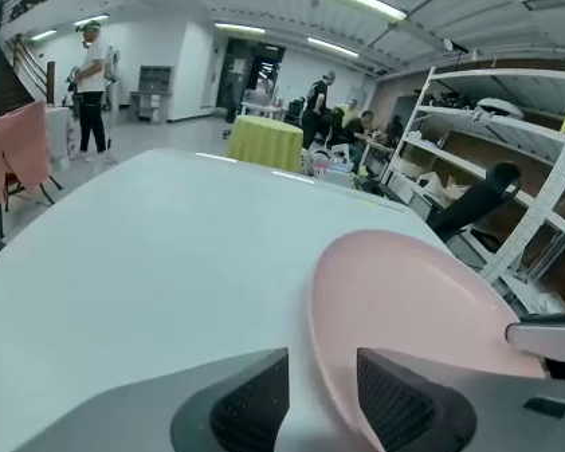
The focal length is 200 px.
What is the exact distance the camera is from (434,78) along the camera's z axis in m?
1.730

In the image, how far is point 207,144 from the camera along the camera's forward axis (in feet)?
11.583

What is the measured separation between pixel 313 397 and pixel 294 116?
6.648m

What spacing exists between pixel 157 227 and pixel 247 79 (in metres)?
7.534

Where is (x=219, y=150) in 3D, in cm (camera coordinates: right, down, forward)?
(-104.9, -122.8, 329.1)

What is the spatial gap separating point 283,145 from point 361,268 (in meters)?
1.623

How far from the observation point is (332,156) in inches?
109.40

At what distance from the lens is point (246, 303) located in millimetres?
153

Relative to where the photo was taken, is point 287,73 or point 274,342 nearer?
point 274,342

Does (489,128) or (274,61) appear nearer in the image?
(489,128)

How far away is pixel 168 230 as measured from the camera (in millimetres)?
210

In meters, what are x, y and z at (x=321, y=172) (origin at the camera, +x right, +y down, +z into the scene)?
(0.421, -0.609, 2.222)

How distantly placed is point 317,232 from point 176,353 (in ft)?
0.661

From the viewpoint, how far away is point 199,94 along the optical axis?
17.367ft

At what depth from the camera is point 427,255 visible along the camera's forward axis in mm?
227

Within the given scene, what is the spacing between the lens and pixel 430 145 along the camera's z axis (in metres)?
1.737

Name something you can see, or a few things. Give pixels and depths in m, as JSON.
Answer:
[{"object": "table", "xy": [137, 254], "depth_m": 0.173}]

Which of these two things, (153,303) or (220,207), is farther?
(220,207)
